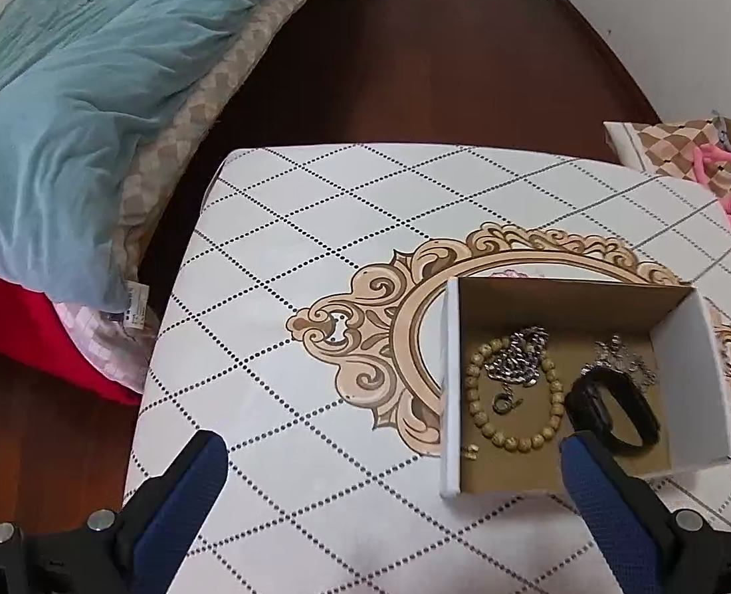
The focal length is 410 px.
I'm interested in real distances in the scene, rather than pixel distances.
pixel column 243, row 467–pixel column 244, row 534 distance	47 mm
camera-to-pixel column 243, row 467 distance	254 mm
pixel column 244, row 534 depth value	230 mm
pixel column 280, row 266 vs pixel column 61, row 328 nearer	pixel column 280, row 266
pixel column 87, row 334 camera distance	381 mm
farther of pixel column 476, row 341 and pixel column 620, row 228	pixel column 620, row 228
